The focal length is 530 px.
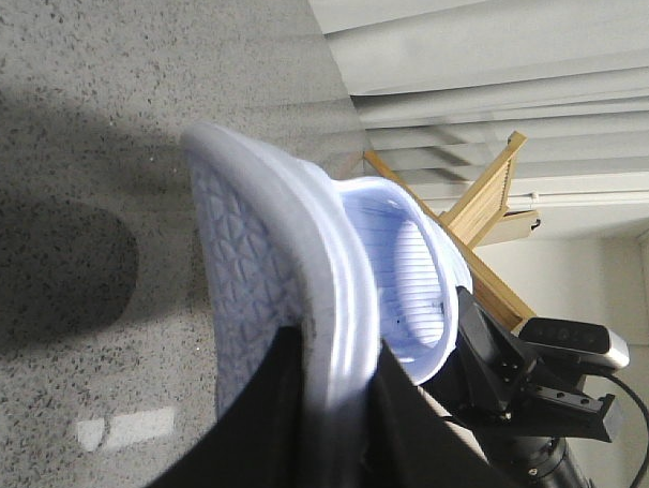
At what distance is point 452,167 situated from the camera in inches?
45.84

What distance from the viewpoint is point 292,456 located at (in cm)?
9.0

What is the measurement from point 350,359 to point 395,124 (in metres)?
0.936

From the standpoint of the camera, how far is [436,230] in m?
0.274

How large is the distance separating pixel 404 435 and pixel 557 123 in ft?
3.266

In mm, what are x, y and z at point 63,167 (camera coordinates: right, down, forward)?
(-115, -34, 235)

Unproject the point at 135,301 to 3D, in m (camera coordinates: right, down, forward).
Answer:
(-0.101, 0.031, 0.286)

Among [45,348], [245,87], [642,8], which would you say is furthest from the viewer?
[642,8]

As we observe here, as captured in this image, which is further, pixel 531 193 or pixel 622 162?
pixel 531 193

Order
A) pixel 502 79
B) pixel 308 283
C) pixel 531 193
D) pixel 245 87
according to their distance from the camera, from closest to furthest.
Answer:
pixel 308 283 → pixel 245 87 → pixel 502 79 → pixel 531 193

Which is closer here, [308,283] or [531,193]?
[308,283]

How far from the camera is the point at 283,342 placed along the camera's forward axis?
0.109 meters

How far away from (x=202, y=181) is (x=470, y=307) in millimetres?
217

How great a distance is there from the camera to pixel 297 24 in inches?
22.27

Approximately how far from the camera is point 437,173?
119.5 cm

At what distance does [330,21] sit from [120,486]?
0.561m

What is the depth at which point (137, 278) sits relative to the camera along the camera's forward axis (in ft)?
0.945

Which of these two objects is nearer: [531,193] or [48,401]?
[48,401]

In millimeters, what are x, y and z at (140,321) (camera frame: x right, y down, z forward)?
(-100, 42, 291)

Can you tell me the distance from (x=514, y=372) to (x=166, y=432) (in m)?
0.216

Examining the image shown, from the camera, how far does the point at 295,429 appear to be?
87mm

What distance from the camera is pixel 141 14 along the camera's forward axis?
11.48 inches

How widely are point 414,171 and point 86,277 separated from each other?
1016mm
